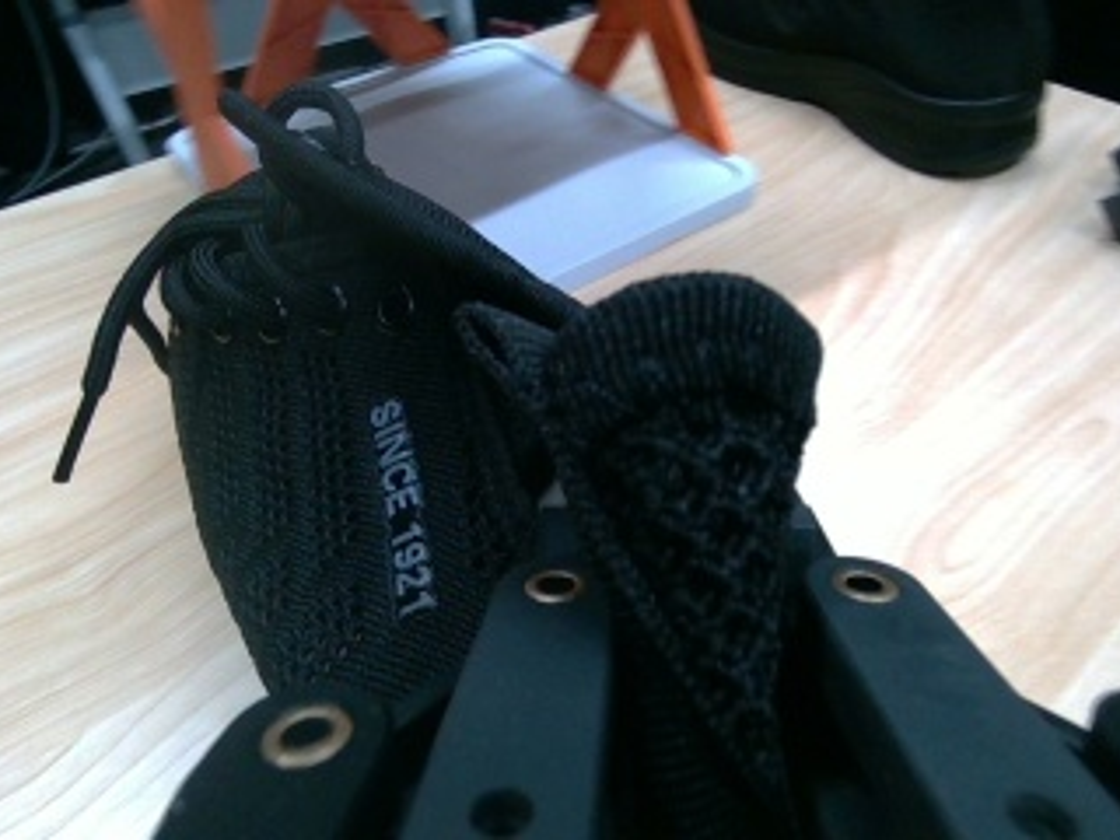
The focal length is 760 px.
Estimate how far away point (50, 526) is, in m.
0.268
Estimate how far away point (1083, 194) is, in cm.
40.4
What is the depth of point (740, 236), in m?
0.383
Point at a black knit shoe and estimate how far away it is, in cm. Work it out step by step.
Location: (922, 68)
Endpoints: (754, 89), (1041, 89)
Size in pixels = 1041 - 754 = 287 px
Physical size ≈ 16.7 cm
Distance from the camera = focal length × physical size / size in pixels = 760 × 16.7 / 287 = 44.2 cm
